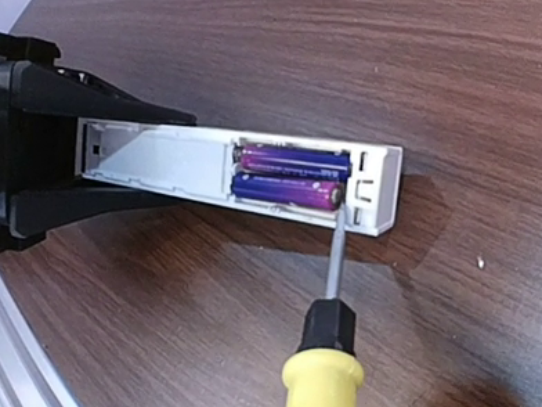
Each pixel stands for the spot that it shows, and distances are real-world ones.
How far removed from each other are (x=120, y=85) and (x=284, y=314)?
0.698 ft

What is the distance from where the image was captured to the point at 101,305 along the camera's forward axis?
0.23 m

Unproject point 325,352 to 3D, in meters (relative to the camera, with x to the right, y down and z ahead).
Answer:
(0.012, 0.033, 0.099)

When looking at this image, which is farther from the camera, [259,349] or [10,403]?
[10,403]

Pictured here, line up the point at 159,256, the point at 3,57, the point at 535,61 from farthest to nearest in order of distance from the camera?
the point at 159,256, the point at 3,57, the point at 535,61

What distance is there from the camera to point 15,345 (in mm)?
267

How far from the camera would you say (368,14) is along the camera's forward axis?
21.5 centimetres

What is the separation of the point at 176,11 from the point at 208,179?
0.19 meters

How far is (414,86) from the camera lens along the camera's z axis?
18.6 centimetres

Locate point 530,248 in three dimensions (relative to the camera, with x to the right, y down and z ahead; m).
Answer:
(0.085, 0.015, 0.138)

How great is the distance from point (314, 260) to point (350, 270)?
0.052 ft

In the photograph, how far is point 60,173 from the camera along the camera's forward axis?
0.22 m

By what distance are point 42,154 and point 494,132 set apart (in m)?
0.20

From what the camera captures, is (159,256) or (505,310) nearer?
(505,310)

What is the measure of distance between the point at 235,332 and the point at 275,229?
4.6 cm

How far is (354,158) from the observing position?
150 millimetres

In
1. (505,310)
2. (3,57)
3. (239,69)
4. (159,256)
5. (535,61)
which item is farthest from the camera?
(239,69)

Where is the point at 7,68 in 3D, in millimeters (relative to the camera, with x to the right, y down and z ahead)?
(-112, -57, 173)

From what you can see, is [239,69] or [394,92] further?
[239,69]

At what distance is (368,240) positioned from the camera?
0.560 ft

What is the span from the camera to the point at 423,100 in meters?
0.18

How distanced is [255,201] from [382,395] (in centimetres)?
8.2

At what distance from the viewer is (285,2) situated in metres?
0.25
